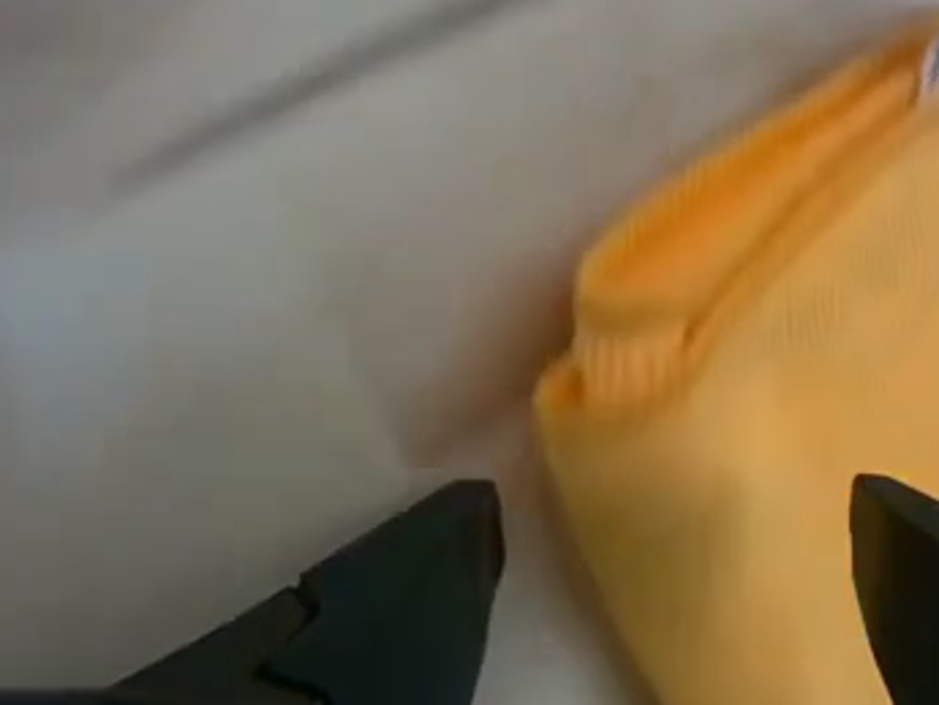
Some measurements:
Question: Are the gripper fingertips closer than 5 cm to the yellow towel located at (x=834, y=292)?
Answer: no

